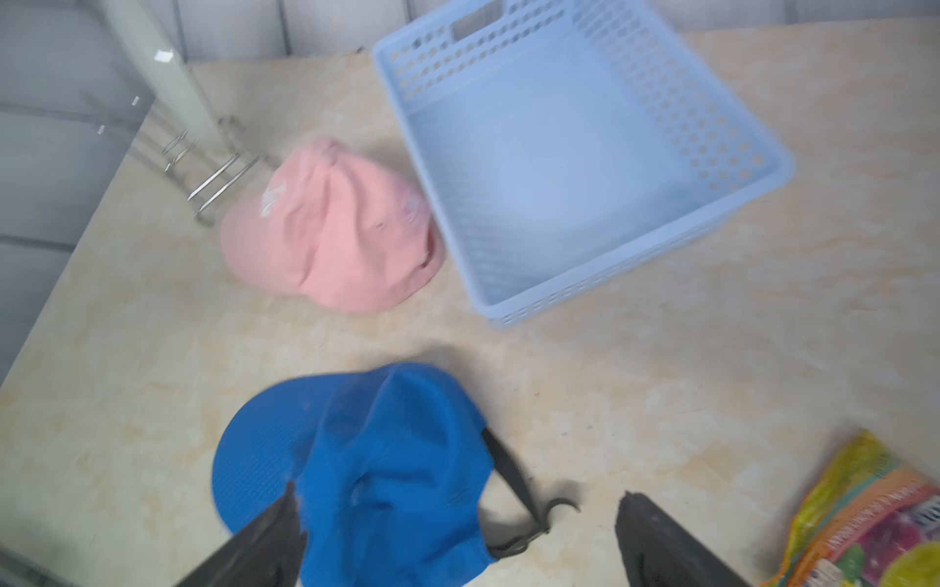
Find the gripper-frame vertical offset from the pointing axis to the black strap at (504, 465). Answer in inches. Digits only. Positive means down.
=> 6.0
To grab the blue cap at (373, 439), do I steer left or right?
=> left
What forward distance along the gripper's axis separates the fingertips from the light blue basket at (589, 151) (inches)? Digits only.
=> 12.9
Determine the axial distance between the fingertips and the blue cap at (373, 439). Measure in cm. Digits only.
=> 10.6
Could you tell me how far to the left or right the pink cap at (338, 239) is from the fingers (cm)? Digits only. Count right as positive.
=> -11.9
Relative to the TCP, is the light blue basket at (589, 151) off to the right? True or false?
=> True
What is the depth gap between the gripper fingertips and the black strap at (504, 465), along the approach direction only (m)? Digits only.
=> 0.139
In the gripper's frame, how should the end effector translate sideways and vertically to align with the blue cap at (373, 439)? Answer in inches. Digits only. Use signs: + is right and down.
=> (-2.5, 3.5)
